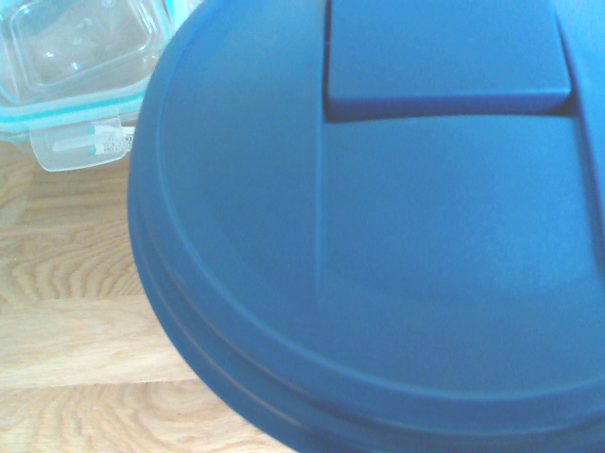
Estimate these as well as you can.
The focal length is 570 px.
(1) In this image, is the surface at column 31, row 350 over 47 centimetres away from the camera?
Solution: no
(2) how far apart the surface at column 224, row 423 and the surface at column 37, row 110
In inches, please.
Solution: about 7.6 inches
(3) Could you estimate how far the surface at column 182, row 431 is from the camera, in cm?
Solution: about 29.1 centimetres
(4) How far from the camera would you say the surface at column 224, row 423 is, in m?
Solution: about 0.292 metres
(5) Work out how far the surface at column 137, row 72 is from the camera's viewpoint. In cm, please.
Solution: about 32.5 centimetres
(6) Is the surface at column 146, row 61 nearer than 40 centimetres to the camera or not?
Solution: yes
